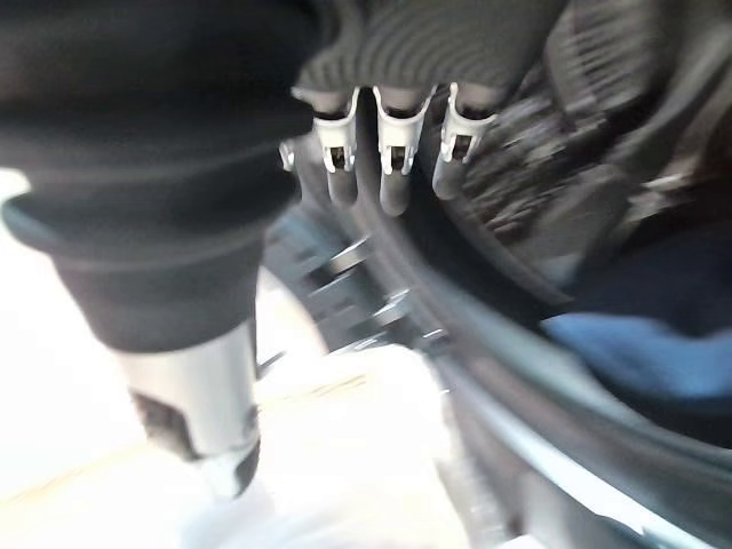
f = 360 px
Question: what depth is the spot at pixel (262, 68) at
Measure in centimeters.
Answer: 5

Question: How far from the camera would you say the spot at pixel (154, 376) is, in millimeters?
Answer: 73

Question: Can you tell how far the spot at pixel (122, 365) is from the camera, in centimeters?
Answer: 7

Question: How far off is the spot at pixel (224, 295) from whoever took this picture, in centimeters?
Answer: 7

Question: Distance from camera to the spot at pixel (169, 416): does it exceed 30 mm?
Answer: yes

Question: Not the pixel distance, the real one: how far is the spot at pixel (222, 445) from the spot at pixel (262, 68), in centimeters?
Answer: 8

